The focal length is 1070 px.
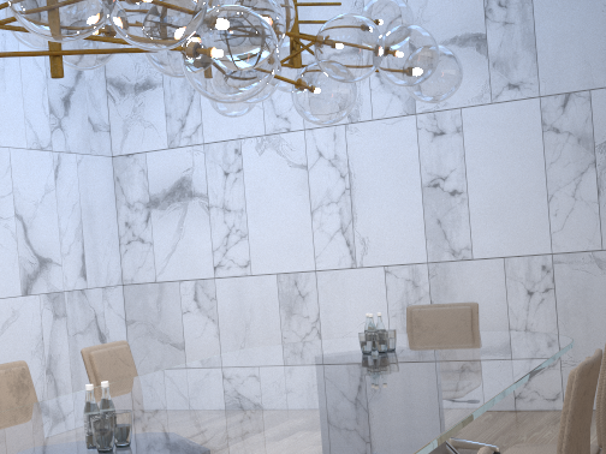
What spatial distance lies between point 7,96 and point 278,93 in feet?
7.83

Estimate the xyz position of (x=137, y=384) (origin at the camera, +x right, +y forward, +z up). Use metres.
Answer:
(-0.82, 5.21, -0.78)

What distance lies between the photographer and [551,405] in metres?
8.75

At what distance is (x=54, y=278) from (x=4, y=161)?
45.6 inches

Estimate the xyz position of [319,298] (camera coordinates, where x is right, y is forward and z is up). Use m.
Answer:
(0.14, 9.47, -0.63)

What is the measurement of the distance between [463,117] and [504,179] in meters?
0.62

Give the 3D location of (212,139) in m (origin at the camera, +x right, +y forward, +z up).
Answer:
(-0.84, 9.84, 0.80)

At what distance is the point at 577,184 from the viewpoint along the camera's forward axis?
8.67 m

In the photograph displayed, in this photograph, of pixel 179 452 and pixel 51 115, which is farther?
pixel 51 115

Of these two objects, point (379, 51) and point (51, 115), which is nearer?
point (379, 51)

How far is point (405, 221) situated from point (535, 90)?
1.47 m

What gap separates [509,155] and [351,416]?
543 cm

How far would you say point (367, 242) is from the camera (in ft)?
30.5

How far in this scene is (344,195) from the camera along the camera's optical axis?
30.7ft

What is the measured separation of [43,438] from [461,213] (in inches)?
228

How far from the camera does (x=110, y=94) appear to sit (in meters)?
10.2

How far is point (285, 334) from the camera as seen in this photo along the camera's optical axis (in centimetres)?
959

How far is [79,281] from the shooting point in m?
9.53

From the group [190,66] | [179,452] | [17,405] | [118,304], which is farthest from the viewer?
[118,304]

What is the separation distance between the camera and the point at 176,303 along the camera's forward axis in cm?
1000

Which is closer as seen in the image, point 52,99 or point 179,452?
point 179,452

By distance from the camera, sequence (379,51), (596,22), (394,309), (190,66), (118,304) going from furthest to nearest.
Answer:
(118,304), (394,309), (596,22), (379,51), (190,66)

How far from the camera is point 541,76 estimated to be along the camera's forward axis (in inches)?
345
